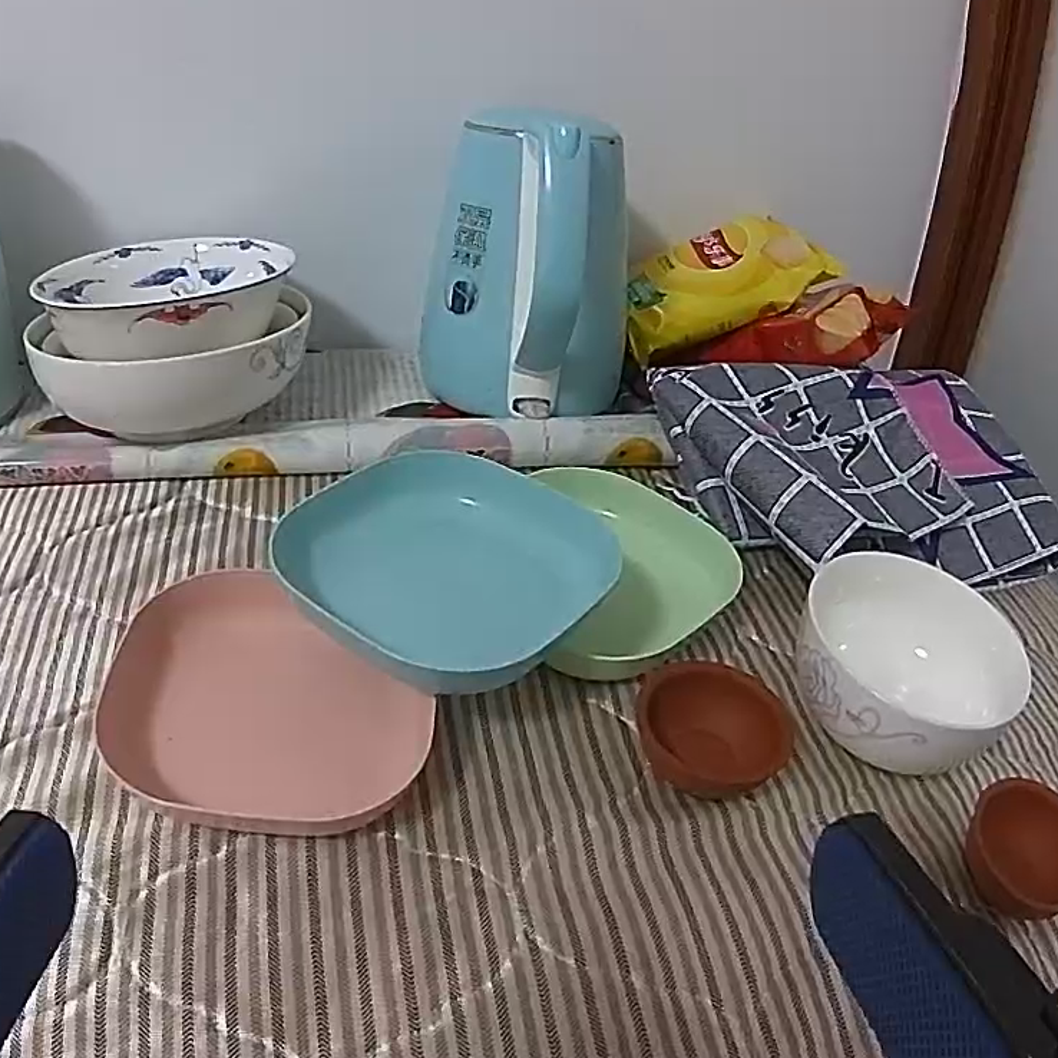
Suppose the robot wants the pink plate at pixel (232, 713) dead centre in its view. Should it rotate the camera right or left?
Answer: Left
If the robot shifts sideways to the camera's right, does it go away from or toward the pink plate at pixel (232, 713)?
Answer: Away from
